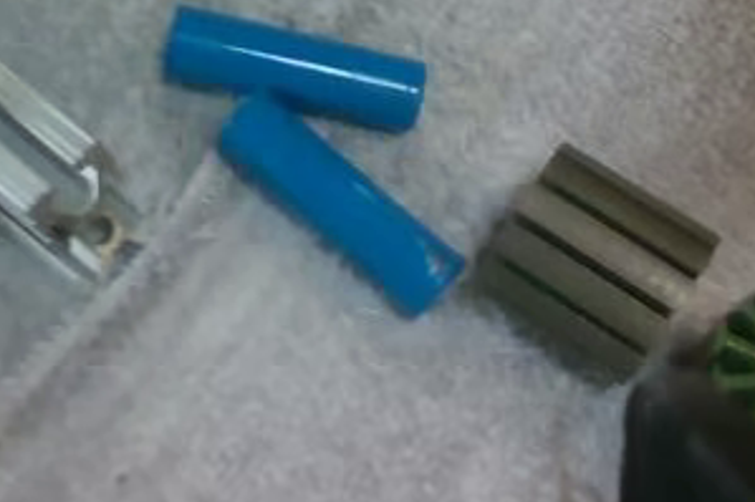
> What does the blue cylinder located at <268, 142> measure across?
0.017 metres.
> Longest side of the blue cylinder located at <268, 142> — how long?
0.064 metres.
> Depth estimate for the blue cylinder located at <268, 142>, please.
0.365 metres.
